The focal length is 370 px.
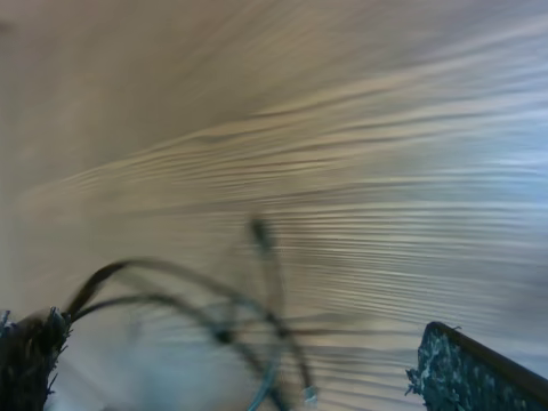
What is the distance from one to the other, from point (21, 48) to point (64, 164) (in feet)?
1.166

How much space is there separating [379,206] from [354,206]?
0.018 meters

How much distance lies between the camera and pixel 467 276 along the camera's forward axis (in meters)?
0.220

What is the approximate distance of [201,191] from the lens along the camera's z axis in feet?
1.203

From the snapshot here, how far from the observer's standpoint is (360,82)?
10.05 inches

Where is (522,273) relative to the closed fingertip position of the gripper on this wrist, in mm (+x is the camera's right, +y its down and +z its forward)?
(137, 1, 109)

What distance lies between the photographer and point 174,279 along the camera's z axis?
0.403m

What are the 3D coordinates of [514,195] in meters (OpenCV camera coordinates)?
(0.125, -0.005, 0.204)

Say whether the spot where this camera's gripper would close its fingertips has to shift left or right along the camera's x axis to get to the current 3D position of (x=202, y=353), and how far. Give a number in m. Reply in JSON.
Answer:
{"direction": "left", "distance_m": 0.065}

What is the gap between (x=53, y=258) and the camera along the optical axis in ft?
2.137

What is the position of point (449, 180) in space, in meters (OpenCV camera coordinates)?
(0.101, -0.014, 0.224)

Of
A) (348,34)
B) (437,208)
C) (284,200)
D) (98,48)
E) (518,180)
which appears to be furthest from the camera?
(98,48)

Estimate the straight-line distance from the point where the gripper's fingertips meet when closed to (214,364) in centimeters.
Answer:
30.2

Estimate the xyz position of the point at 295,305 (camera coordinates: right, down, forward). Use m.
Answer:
(0.016, 0.080, 0.298)

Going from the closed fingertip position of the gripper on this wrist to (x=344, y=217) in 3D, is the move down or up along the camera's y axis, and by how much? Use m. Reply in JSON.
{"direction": "up", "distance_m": 0.026}

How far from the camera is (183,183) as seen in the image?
1.266 feet

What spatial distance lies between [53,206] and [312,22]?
58.1 cm

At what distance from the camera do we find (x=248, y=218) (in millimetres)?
327

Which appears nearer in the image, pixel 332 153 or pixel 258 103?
pixel 332 153

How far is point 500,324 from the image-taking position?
0.690ft

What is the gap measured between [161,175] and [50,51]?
16.62 inches

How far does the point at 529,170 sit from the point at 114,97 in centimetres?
45.8

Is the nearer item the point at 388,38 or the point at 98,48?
the point at 388,38

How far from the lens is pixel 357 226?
0.261m

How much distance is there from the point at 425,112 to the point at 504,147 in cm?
4.7

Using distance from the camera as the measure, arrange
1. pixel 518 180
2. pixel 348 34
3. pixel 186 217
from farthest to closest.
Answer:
pixel 186 217
pixel 348 34
pixel 518 180

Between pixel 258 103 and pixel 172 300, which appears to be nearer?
pixel 258 103
